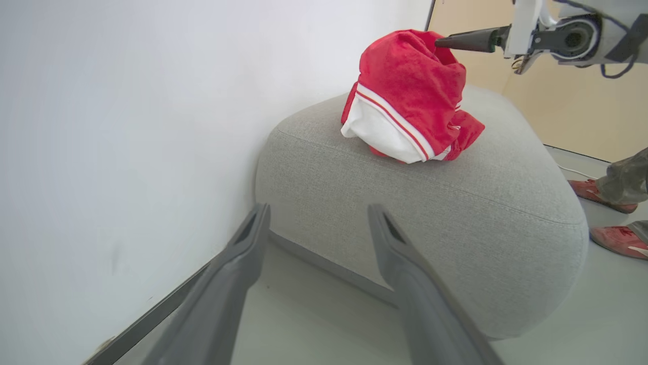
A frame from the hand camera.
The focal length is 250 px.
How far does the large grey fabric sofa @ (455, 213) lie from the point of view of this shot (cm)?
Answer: That's 34.6 centimeters.
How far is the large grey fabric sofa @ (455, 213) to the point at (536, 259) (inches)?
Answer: Looks like 4.5 inches.
